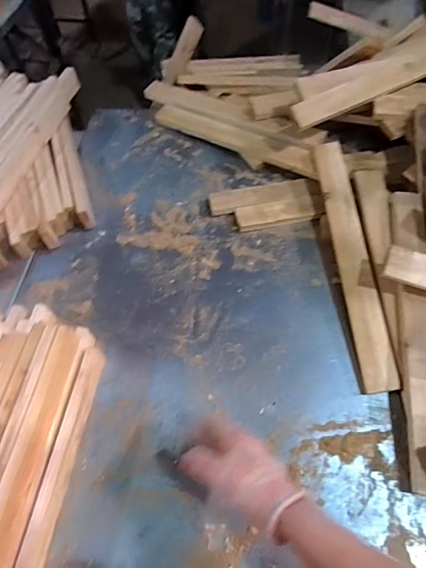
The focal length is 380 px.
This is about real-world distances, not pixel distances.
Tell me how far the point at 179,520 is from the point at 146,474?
76mm

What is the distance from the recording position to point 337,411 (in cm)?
59.6

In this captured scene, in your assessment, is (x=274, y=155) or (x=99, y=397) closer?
(x=99, y=397)

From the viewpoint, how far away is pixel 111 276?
73.5cm

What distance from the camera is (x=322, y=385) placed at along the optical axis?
61.0 centimetres

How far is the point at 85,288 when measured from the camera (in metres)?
0.72

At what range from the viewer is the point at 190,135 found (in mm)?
950

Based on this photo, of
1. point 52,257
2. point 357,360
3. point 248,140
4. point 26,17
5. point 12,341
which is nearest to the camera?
point 12,341

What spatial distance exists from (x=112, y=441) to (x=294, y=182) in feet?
2.01

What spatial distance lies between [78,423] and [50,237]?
1.256 ft

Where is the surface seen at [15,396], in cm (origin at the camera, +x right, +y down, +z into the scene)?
(-26.9, 15.4, 51.7)

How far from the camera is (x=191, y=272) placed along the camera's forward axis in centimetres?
73.1

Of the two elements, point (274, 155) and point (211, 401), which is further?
point (274, 155)

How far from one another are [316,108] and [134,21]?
5.164ft

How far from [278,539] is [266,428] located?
0.19m

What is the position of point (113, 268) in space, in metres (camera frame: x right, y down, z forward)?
(-0.195, -0.031, 0.744)

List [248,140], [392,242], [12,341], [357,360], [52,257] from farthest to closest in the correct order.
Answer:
[248,140] > [52,257] > [392,242] > [357,360] > [12,341]

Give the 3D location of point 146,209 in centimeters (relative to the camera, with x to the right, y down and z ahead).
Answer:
(-14.6, -16.3, 82.4)

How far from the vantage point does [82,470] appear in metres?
0.56

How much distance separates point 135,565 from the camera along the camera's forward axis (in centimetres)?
49.5

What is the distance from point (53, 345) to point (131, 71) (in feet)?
7.35

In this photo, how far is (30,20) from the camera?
225.1cm

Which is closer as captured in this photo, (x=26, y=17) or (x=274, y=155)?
(x=274, y=155)
